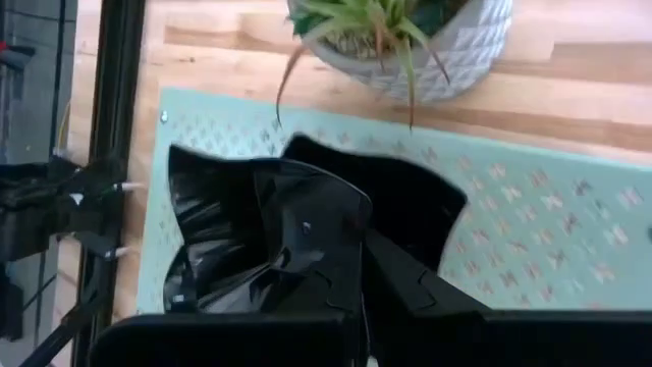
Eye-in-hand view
the surface at x=87, y=211/the surface at x=392, y=74 closer to camera ... The surface at x=392, y=74
nearer to lens (the surface at x=498, y=170 / the surface at x=38, y=58) ... The surface at x=498, y=170
the surface at x=422, y=268 range from camera ... 7.5 centimeters
measured depth of the surface at x=444, y=103 ... 28.8 centimeters
the surface at x=252, y=301 range from camera ... 13.1 centimeters
